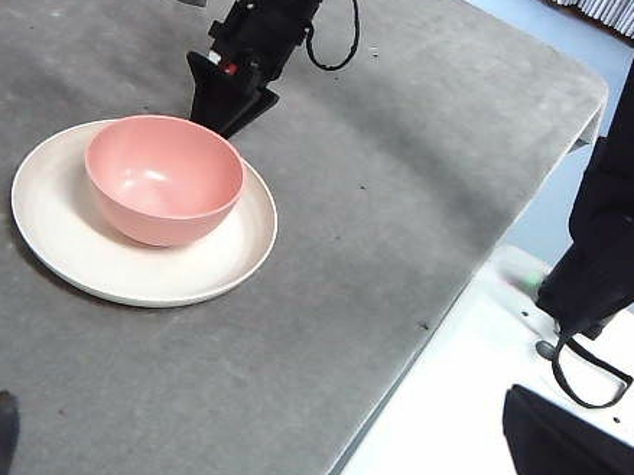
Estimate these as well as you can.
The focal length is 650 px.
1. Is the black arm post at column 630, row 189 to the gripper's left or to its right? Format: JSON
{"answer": "right"}
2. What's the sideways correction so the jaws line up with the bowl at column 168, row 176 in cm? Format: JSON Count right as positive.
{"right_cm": -8.1}
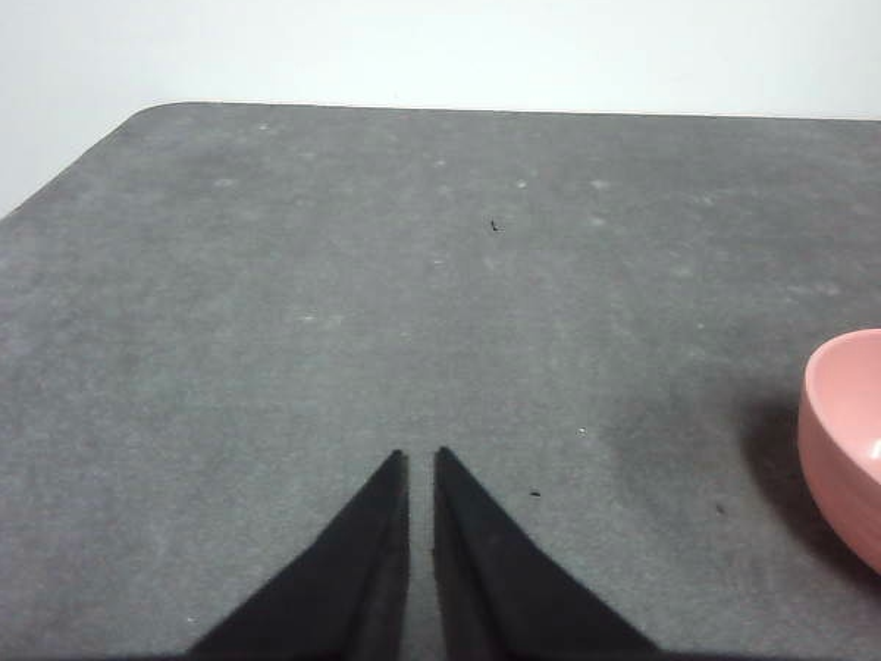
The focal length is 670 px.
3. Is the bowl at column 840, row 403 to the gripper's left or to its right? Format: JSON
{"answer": "right"}
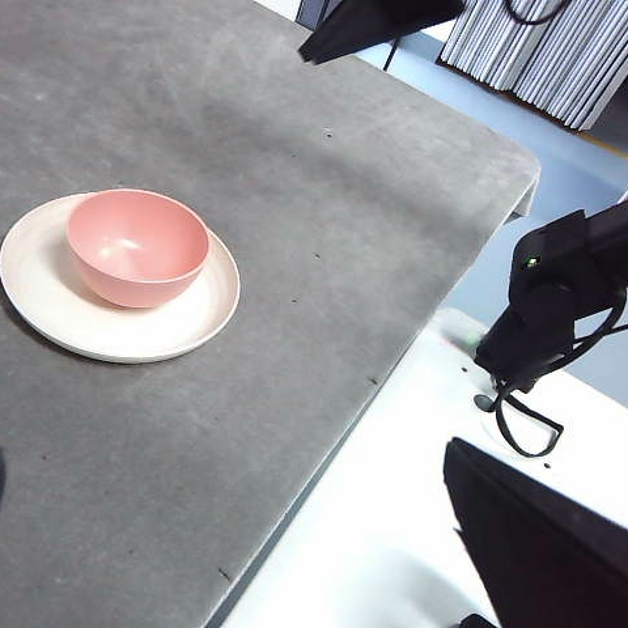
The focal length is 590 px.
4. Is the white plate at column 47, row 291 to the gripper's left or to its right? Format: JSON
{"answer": "left"}
